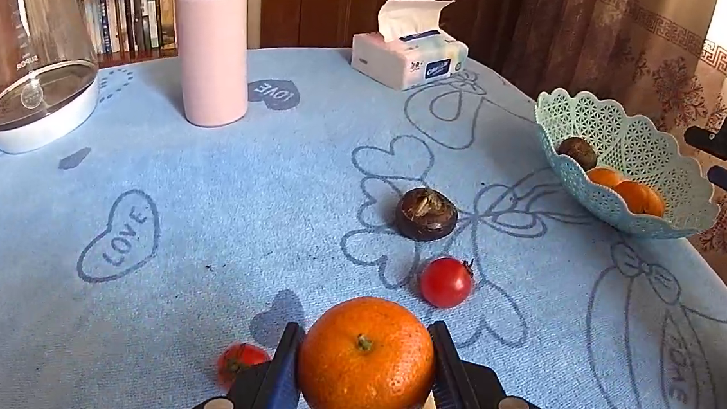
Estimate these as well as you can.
To be placed on the pink flask located at [211, 35], does the red tomato located at [445, 282] have to go down or up in the frame?
Answer:
Up
To reach the pink flask located at [211, 35], which way would the red tomato located at [445, 282] need to slide across the image, right or left?
Answer:
Left
To get to the tissue box located at [408, 54], what vertical direction in the photo does the dark brown fruit located at [426, 212] need to move in?
Answer:
Up
With respect to the red tomato located at [445, 282], where is the tissue box located at [408, 54] in depth from the camera: farther or closer?
Answer:
Farther
Does the red tomato located at [445, 282] measure narrower than 2 cm? Write 1 for yes and 0 for no.
Answer:
0
For the tissue box located at [408, 54] to reach the pink flask located at [211, 35], which depth direction relative to the camera is needed: farther or closer?
Answer:
Closer
Move the basket located at [652, 157], not the camera: which way, horizontally, gets it centred in the image?
Answer:
Left
If the fingers spread to 2.4 cm, is the dark brown fruit located at [426, 212] narrow enough for them? Write 1 for yes and 0 for no.
Answer:
0
